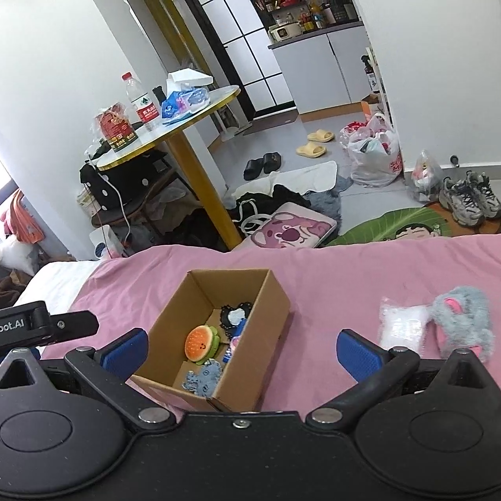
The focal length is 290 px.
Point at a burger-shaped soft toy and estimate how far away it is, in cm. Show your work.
Location: (200, 342)
Edges: (192, 362), (210, 325)
Size in pixels = sqrt((210 - 192)**2 + (362 - 325)**2) = 41 px
Physical size ~ 6.3 cm
Depth = focal length * physical size / size in pixels = 290 * 6.3 / 41 = 44.6 cm
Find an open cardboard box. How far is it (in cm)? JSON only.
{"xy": [264, 315], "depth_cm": 36.4}
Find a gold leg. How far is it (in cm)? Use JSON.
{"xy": [198, 179], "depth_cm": 105.8}
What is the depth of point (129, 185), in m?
1.304
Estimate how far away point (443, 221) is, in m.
0.959
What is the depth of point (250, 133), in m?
2.708
